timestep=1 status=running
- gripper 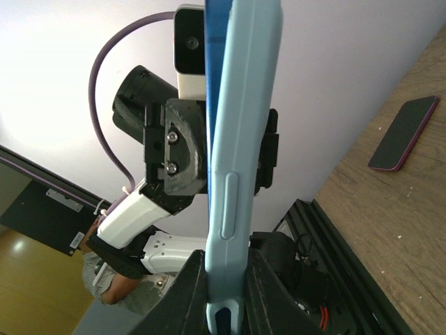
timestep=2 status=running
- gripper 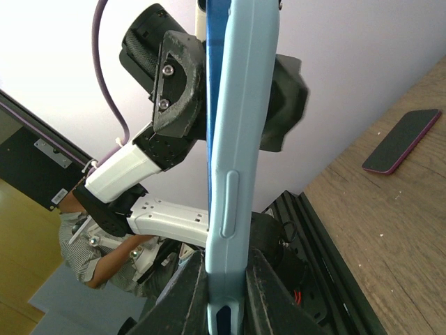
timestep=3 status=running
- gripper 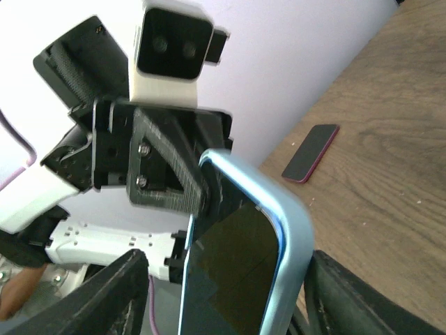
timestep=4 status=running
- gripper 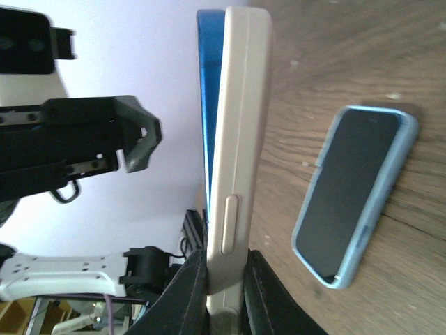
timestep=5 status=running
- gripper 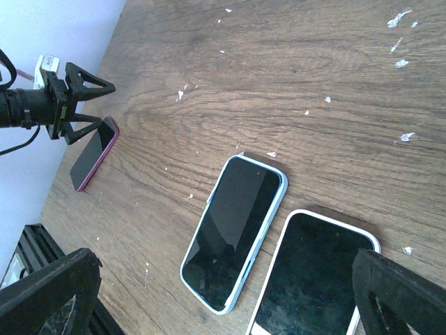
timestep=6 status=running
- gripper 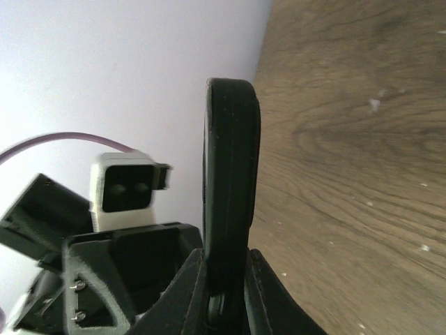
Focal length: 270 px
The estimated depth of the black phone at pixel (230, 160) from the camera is 74 mm.
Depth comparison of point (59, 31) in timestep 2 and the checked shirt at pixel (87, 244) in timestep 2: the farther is the checked shirt at pixel (87, 244) in timestep 2.
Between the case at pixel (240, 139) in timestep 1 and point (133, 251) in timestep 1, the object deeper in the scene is point (133, 251) in timestep 1.
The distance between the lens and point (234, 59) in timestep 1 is 62 mm.
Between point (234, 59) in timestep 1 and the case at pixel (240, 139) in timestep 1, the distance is 18 mm.
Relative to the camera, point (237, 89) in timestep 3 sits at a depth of 690 mm.
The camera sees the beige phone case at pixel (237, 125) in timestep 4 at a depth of 64 mm.
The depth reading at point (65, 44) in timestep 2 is 627 mm.
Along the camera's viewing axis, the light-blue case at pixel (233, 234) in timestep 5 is 270 mm out.
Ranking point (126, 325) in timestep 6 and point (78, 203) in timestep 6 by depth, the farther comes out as point (78, 203) in timestep 6.
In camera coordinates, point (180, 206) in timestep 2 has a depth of 473 mm.
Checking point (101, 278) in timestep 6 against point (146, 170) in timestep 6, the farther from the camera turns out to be point (146, 170) in timestep 6.
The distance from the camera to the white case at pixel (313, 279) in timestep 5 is 213 mm.
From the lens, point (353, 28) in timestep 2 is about 610 mm away.
